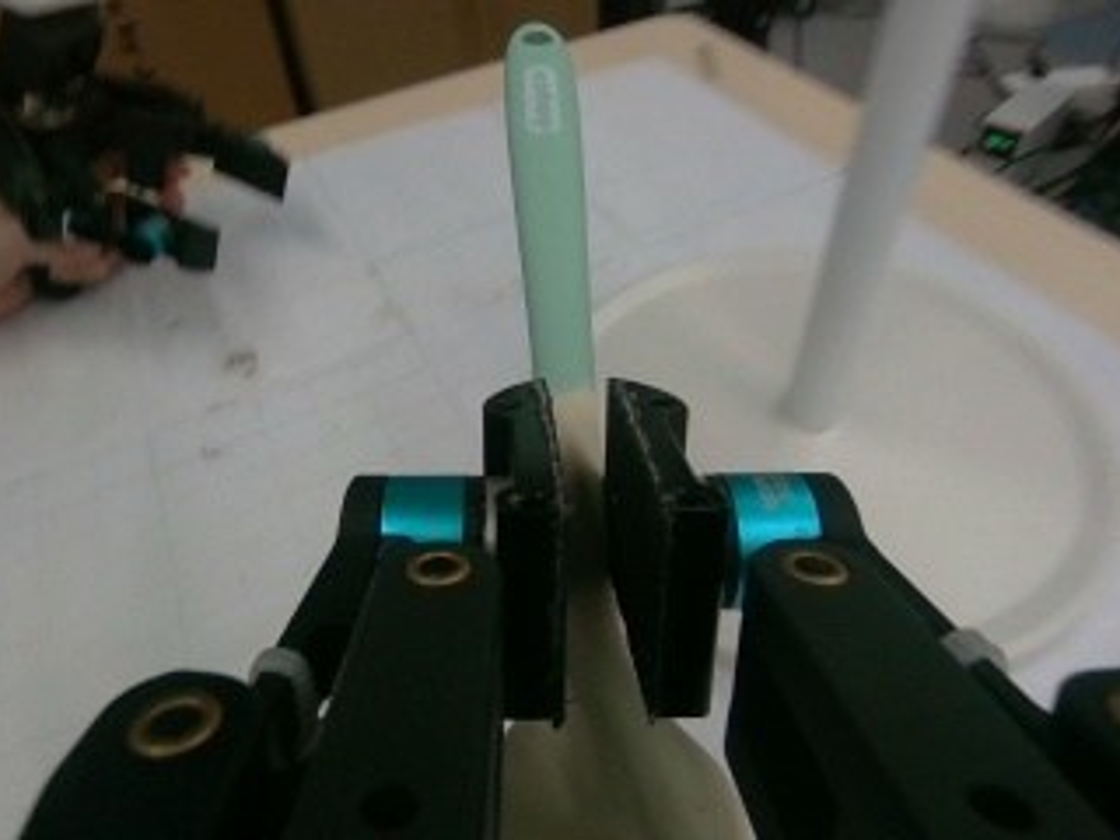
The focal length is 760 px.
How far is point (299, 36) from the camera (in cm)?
175.2
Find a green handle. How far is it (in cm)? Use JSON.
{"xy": [551, 194], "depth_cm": 12.1}
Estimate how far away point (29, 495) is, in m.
0.31
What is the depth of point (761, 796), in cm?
7.0
